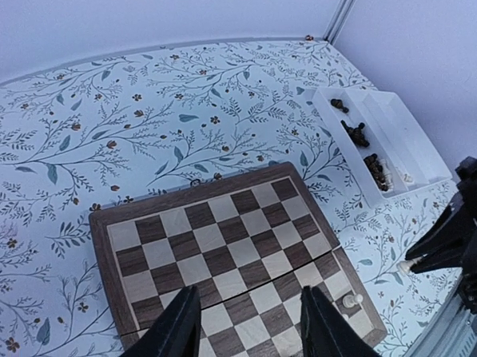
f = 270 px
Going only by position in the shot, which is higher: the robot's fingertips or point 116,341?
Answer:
the robot's fingertips
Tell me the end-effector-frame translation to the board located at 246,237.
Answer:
left 5 mm, down 129 mm, forward 182 mm
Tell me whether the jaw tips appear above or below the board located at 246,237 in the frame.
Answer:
below
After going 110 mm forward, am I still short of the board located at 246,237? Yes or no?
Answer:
yes
